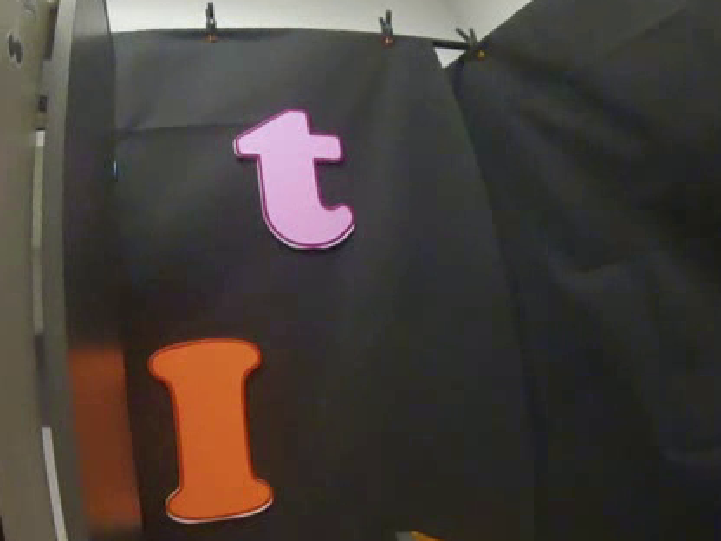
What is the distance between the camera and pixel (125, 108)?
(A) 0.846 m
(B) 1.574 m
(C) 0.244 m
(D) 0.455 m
(A) 0.846 m
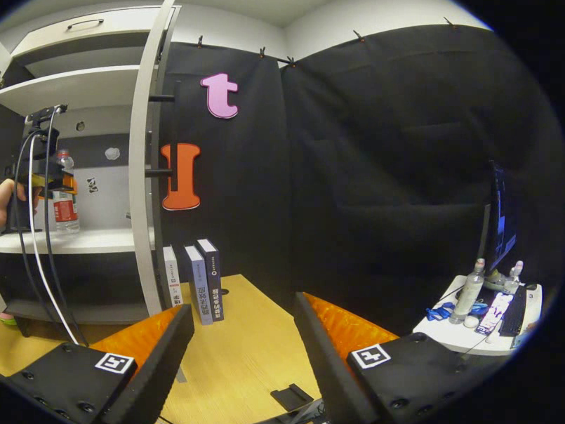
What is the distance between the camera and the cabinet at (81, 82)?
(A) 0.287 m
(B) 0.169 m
(A) 0.287 m
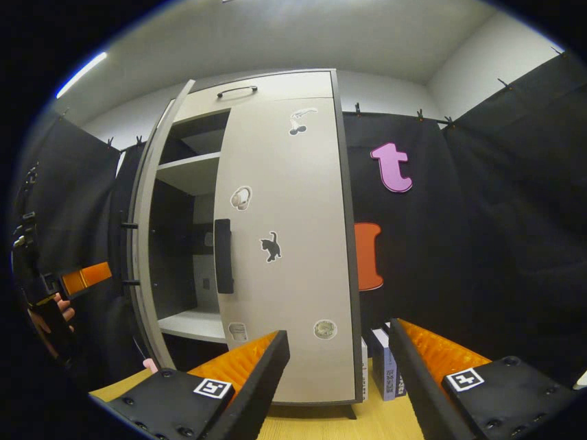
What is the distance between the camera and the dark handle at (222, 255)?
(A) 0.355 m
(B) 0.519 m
(A) 0.355 m
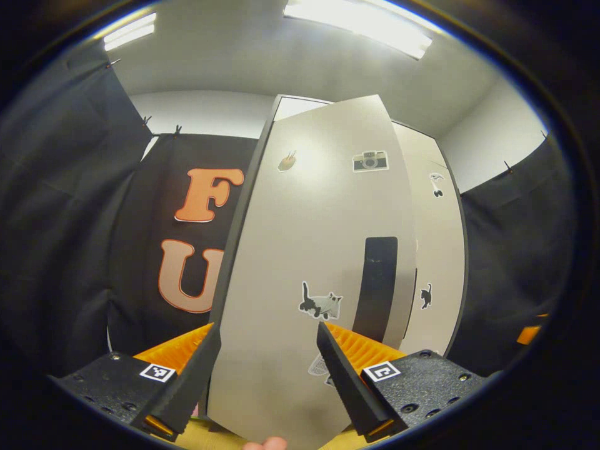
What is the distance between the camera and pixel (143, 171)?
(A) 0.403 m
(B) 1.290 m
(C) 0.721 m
(C) 0.721 m
